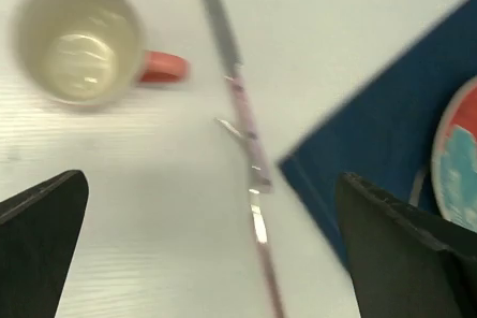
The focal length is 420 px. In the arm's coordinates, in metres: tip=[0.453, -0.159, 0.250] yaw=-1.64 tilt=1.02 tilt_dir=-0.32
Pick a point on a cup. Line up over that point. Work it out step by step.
Cup: pixel (82, 55)
Spot straight below the gripper: (122, 172)
Gap right in the picture: about -0.036 m
Gap up in the picture: about 0.098 m
Picture right, in the arm's axes = (cos(yaw), sin(yaw)) = (cos(-1.64), sin(-1.64)) = (-0.069, -0.998)
Picture up, in the arm's axes = (-sin(yaw), cos(yaw)) = (0.998, -0.069)
Move = gap right * picture right + gap up * picture up = -0.036 * (-0.069, -0.998) + 0.098 * (0.998, -0.069) = (0.100, 0.029) m
Goal = tip + move = (0.453, -0.159) + (0.100, 0.029) = (0.553, -0.130) m
Length of the move = sqrt(0.100^2 + 0.029^2) = 0.104 m
Lined up to begin with (within 0.02 m)? 0.104 >= 0.02, so no
